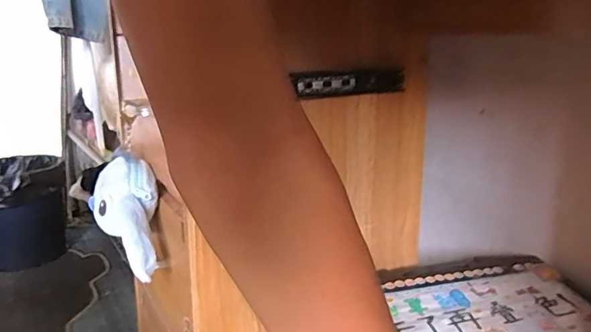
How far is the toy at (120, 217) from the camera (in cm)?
57.5
